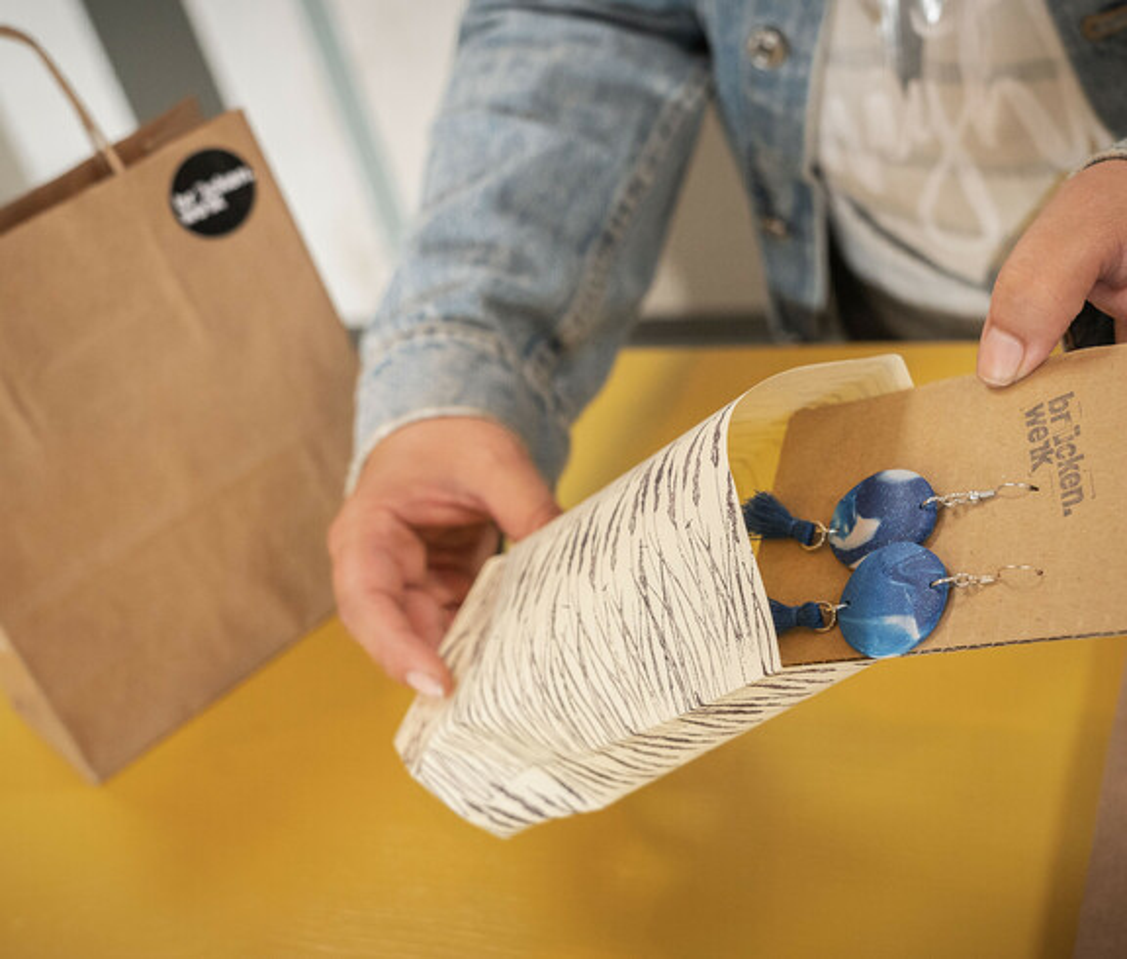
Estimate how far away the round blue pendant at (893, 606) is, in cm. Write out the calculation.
Opposite edges: (893, 543), (893, 657)
True size ≈ 3.8 cm
Size in the image = 657 - 543 = 114 px
Focal length ≈ 1040 px
Distance from the camera = focal length × true size / size in the image = 1040 × 3.8 / 114 = 34.7 cm
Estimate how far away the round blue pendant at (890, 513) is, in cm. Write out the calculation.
Opposite edges: (828, 541), (937, 503)
True size ≈ 4.2 cm
Size in the image = √((937 - 828)² + (541 - 503)²) = 115 px
Distance from the camera = focal length × true size / size in the image = 1040 × 4.2 / 115 = 38.0 cm
